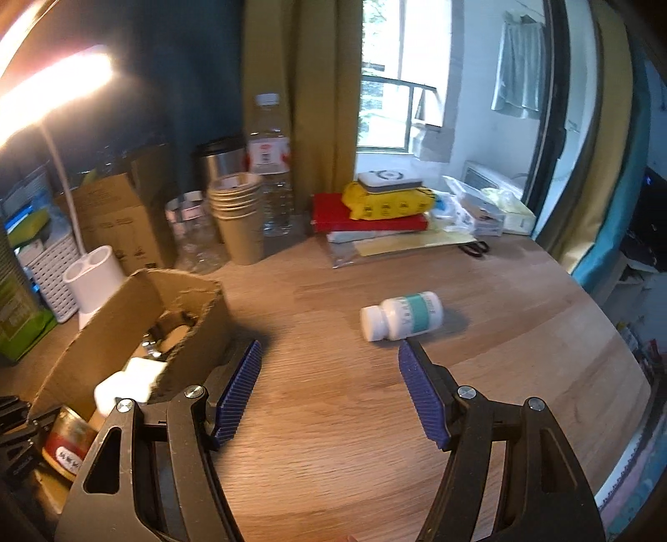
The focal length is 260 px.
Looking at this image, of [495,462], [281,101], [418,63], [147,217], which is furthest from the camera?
[418,63]

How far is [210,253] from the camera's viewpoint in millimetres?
327

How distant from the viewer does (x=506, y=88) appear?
3.416 ft

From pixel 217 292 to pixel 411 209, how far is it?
0.985 feet

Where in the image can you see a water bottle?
[271,163]

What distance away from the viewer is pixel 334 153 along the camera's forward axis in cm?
40.9

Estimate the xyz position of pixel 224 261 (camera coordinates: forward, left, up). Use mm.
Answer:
(355, 155, 17)

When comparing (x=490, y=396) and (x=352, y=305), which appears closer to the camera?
(x=490, y=396)

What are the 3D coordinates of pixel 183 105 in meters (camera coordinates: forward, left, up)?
(0.275, 0.218, 0.249)

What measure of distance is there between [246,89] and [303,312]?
12.95 inches

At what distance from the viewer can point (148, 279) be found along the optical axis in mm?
244

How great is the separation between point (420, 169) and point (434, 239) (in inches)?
76.71

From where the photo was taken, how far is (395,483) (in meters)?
0.145

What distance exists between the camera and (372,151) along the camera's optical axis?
2.018m

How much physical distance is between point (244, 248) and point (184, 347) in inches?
7.56

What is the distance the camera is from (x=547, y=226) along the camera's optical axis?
72.3 cm

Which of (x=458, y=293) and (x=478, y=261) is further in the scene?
(x=478, y=261)

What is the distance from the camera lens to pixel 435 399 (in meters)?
0.073

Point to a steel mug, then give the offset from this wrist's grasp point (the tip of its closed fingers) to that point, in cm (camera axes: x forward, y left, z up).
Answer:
(220, 156), offset (18.1, 15.5, 20.0)

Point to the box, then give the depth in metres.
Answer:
[125, 317], 0.215 metres

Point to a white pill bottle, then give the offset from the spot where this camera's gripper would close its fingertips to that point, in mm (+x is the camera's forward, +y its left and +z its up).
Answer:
(399, 317), offset (104, -64, -5)
